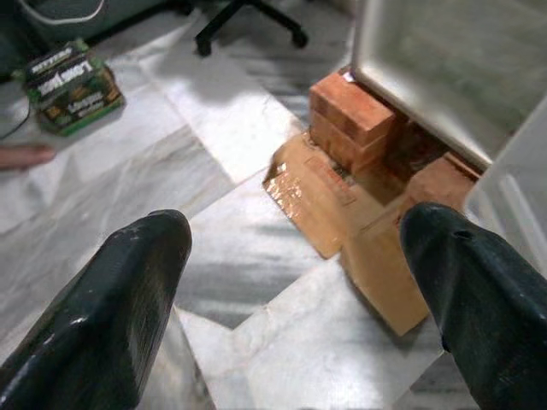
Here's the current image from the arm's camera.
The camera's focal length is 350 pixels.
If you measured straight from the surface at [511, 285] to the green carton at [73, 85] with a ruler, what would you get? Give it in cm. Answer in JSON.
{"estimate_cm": 122.1}
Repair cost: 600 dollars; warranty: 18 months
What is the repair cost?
600 dollars
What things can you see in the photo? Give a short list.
Bricks, cardboard, a green box, a wheeled chair base, a fingertip, a marble floor
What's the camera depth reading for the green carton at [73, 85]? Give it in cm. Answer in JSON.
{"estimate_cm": 103.2}
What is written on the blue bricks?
The bricks aren't blue; they're reddish-orange.
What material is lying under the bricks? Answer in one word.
Cardboard
